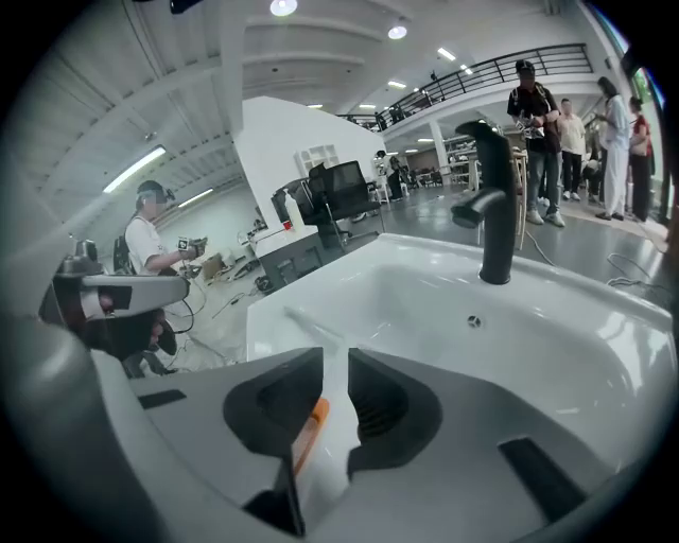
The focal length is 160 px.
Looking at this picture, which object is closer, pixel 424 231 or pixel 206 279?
pixel 424 231

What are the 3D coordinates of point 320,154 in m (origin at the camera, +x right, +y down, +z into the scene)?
(-0.446, -2.620, 3.212)

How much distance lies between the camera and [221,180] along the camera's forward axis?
150.67 inches

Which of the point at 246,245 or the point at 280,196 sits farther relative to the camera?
the point at 246,245

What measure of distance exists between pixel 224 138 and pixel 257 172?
1.08m

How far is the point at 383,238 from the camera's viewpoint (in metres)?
0.43

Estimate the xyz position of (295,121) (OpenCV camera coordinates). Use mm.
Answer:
(-1002, -3291, 2772)

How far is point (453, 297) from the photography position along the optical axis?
0.21 meters

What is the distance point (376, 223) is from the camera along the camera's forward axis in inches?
99.11

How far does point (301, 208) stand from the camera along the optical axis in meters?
2.34

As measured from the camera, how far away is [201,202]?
4.01 meters

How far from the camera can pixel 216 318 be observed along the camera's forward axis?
202.9cm

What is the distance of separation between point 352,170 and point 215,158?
3.65 metres

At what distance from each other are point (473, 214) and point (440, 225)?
6.310ft

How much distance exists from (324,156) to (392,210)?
2.01 m

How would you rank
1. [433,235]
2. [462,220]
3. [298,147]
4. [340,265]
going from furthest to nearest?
[298,147] → [433,235] → [340,265] → [462,220]

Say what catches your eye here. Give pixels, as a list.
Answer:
- orange handle [310, 427]

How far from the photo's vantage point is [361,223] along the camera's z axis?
284.6cm
